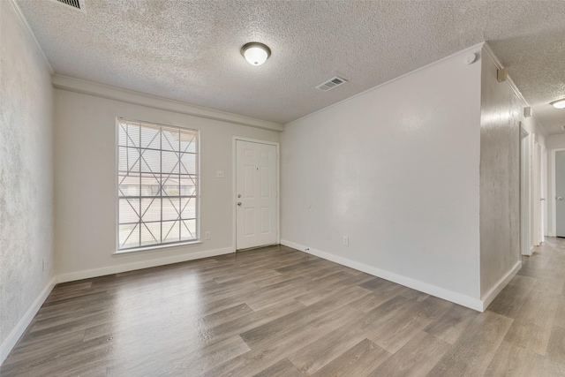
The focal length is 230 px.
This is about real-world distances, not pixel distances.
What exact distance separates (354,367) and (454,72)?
276 cm

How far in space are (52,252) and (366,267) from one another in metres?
3.89

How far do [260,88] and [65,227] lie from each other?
3.02 metres

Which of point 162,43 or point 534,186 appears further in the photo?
point 534,186

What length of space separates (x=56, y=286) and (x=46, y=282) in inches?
12.0

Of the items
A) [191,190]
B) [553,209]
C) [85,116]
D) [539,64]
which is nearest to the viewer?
[539,64]

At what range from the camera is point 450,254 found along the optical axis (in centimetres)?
235

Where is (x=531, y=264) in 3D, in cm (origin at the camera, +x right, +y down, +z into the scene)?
(373, 114, 344)

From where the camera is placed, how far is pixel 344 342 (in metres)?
1.74

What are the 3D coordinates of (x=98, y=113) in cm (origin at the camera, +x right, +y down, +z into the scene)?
(-245, -100, 305)

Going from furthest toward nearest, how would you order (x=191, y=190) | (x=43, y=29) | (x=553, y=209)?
(x=553, y=209)
(x=191, y=190)
(x=43, y=29)

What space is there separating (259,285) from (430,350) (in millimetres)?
1725

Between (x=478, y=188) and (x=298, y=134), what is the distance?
2890mm

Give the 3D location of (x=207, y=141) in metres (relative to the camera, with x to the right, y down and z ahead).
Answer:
(-1.28, -0.80, 3.94)

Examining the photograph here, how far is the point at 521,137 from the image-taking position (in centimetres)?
341

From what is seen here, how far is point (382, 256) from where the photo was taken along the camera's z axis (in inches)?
116

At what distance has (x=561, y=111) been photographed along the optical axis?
3.88 m

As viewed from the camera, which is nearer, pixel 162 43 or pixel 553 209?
pixel 162 43

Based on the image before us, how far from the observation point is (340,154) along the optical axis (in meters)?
3.56

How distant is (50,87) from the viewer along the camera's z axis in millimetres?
2668

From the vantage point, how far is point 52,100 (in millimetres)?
2732

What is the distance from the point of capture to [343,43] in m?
2.12

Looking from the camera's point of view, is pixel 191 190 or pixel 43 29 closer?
pixel 43 29
